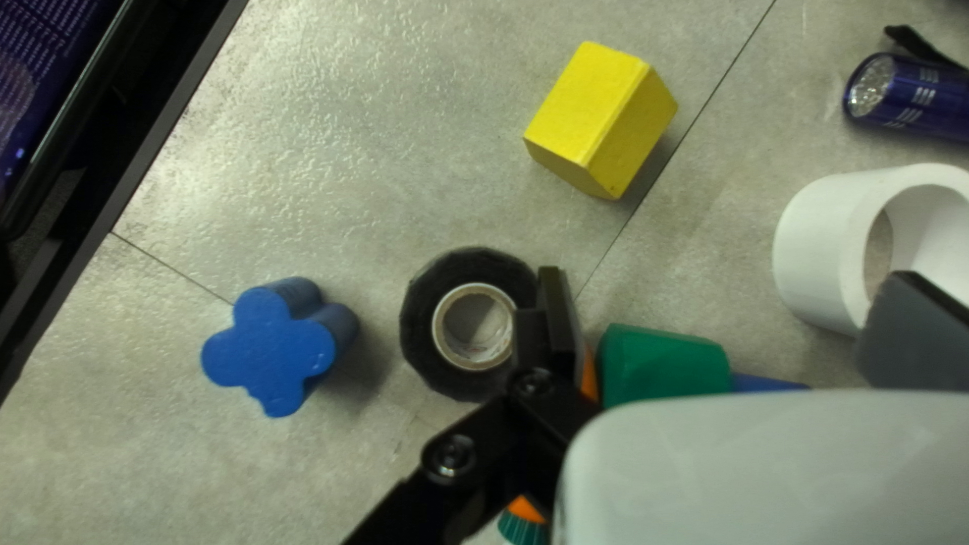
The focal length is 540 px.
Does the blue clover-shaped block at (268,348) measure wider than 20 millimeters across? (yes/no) Yes
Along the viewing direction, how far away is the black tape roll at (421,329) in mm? 190 millimeters
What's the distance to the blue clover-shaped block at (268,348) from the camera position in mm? 177 millimeters
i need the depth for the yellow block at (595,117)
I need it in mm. 180 millimeters
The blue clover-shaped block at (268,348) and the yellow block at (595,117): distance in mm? 132 millimeters
